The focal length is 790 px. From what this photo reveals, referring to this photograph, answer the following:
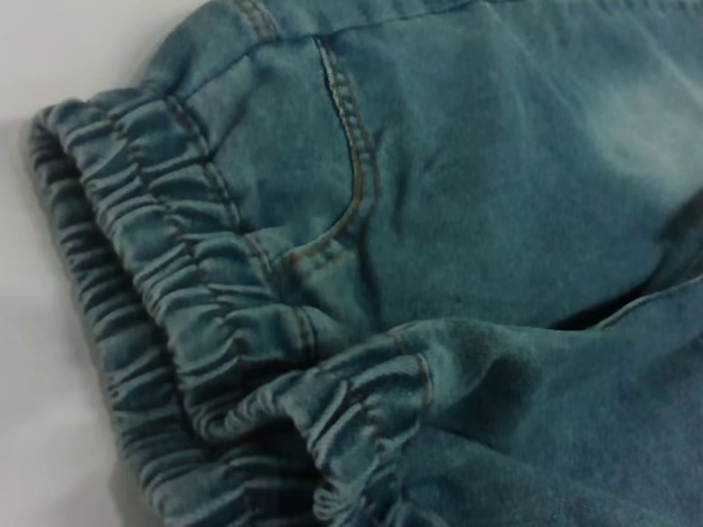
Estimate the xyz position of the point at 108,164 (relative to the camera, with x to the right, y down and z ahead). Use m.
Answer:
(-0.069, -0.028, 0.225)

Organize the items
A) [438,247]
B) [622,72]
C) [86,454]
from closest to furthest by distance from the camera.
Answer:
[86,454] → [438,247] → [622,72]

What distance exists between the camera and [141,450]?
205 millimetres

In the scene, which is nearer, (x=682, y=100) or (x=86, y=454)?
(x=86, y=454)

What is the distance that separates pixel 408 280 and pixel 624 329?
0.091m

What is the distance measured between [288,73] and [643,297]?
0.162 m

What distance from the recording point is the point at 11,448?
0.643 ft

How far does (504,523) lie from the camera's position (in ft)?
0.797

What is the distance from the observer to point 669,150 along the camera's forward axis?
409 millimetres

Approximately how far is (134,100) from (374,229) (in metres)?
0.090

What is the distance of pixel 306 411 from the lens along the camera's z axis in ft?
0.645

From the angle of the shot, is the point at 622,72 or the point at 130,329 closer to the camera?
the point at 130,329

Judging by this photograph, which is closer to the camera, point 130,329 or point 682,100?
point 130,329

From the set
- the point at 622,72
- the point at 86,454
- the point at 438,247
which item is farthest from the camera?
the point at 622,72

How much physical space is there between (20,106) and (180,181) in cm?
5.5

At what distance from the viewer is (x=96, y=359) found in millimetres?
214

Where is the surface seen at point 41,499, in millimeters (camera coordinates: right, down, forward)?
(-76, 58, 194)

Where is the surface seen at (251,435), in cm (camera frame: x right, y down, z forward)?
(-2.6, 4.5, 20.7)

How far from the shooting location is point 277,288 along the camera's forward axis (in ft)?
0.777

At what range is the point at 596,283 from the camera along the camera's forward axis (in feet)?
1.027

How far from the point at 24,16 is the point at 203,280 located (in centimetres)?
11.4

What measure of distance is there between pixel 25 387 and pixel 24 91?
0.096m

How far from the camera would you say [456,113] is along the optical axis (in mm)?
331
